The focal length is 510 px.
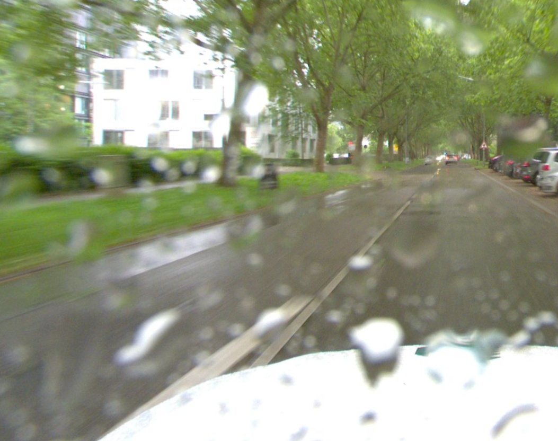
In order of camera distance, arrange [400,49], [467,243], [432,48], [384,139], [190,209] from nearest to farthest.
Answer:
[467,243]
[190,209]
[400,49]
[432,48]
[384,139]

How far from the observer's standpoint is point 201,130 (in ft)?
201

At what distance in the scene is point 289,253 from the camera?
912 centimetres

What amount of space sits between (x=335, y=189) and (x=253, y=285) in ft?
58.8

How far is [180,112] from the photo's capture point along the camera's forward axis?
62.3 m

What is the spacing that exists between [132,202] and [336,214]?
6.37 m

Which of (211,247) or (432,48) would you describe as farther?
(432,48)

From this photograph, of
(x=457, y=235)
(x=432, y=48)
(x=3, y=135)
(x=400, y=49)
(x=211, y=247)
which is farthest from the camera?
(x=3, y=135)

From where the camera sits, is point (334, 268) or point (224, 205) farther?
point (224, 205)

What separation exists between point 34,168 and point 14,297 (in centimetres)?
1235

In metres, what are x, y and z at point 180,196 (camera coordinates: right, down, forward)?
(-3.02, -0.88, 19.78)

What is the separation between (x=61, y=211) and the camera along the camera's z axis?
614 inches

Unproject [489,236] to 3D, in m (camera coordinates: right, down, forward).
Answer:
(3.94, 0.37, 9.21)

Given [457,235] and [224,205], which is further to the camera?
[224,205]

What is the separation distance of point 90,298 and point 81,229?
522 centimetres

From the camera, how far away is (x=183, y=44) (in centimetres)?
2139

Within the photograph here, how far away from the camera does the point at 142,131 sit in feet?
210

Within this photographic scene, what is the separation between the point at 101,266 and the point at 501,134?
65.8 meters

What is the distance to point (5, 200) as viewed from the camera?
19852 millimetres

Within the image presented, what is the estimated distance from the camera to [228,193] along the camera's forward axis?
833 inches

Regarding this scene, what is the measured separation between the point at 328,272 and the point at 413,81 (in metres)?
43.7

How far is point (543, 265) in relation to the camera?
21.3 feet

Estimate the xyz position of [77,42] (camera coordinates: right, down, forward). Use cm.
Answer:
(-741, -703, 2309)
